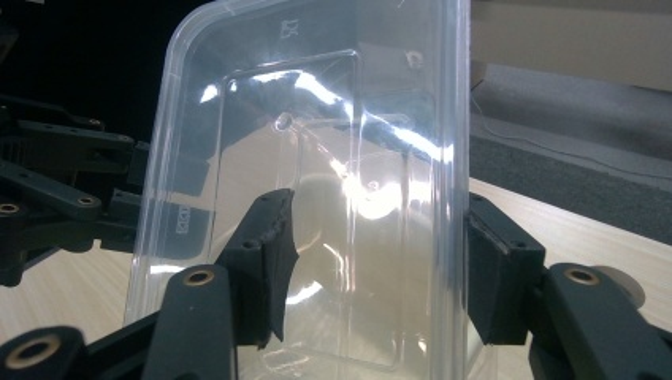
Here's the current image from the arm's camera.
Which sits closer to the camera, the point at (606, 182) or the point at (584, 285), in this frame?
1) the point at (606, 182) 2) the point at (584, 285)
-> 2)
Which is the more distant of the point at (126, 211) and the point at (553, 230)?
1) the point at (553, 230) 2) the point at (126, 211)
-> 1)
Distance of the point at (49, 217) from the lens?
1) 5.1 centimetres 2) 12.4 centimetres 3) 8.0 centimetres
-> 2)
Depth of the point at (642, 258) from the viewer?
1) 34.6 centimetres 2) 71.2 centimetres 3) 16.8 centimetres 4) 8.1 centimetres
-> 1)
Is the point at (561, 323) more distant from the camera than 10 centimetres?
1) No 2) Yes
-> 1)
